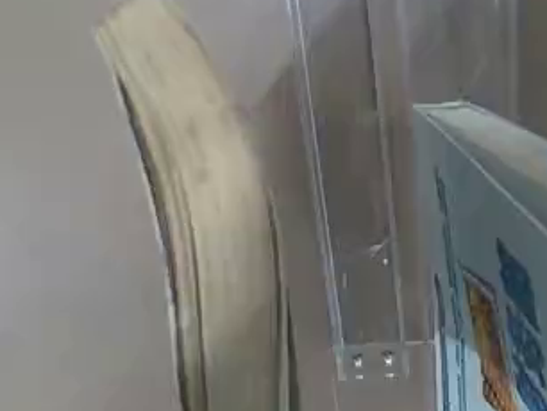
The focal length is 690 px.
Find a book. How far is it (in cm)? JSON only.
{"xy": [201, 168], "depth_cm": 12.1}
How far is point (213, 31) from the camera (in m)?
0.368
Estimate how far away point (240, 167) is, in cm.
12.5
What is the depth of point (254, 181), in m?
0.127
